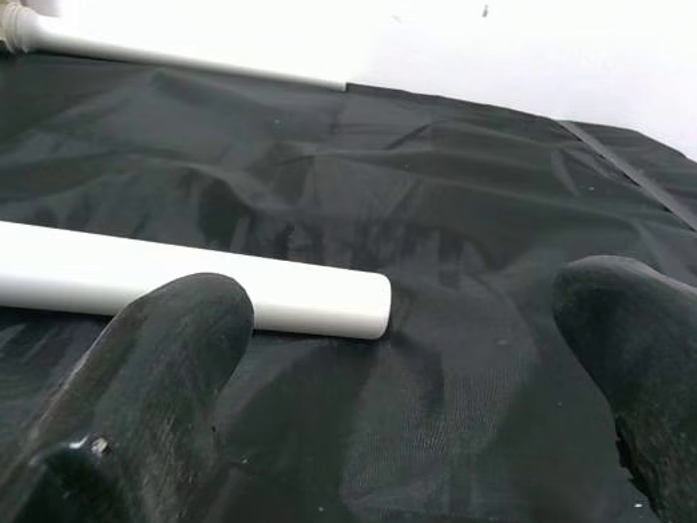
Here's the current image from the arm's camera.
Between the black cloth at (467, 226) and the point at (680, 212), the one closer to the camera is the black cloth at (467, 226).
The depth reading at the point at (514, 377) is 218 mm.
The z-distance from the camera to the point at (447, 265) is 283 mm.
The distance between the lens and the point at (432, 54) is 626 mm.
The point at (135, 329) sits 72 mm from the camera.
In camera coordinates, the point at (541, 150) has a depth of 472 mm.
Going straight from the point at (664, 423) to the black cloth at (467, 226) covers 253 mm.
